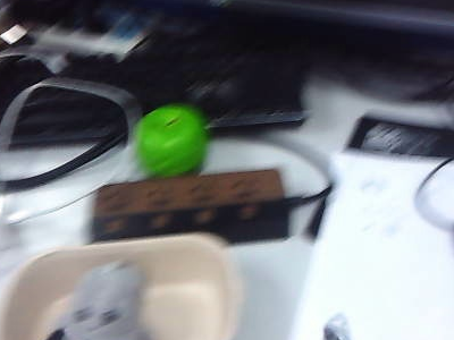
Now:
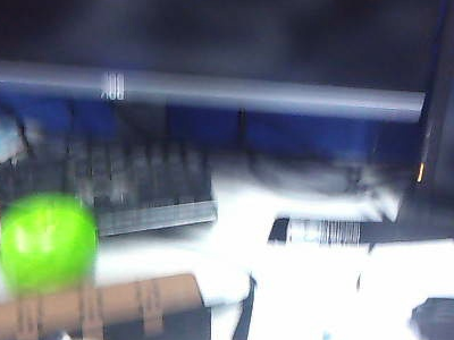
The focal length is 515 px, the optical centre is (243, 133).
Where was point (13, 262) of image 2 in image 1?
[145, 152]
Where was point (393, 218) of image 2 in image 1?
out of view
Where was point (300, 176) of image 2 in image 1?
[389, 78]
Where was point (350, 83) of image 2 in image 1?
[444, 8]
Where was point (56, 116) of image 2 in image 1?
[171, 8]
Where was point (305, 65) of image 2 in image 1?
out of view
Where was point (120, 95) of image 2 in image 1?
[228, 7]
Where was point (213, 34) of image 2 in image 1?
out of view
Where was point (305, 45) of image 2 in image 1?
out of view
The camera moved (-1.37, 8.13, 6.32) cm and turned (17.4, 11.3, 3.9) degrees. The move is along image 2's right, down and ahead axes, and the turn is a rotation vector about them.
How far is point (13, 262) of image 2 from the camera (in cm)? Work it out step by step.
Same point in image 1: (145, 152)
Lens distortion: small
Without the rotation = (145, 152) rotated by (-17.4, -11.3, -3.9) degrees = (31, 334)
Shift in y = 334 − 262 = 72 px
Pixels from centre = 334 − 133 = 201 px
Depth = (focal length × move down − pixels from centre × move ahead) / shift = (515 × 8.13 − 201 × 6.32) / 72 = (4186.95 − 1270.32) / 72 = 2916.63 / 72 = 40.5 cm
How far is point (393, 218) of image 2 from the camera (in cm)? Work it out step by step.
Same point in image 1: out of view, so can't triangulate
Depth ≈ 57.6 cm
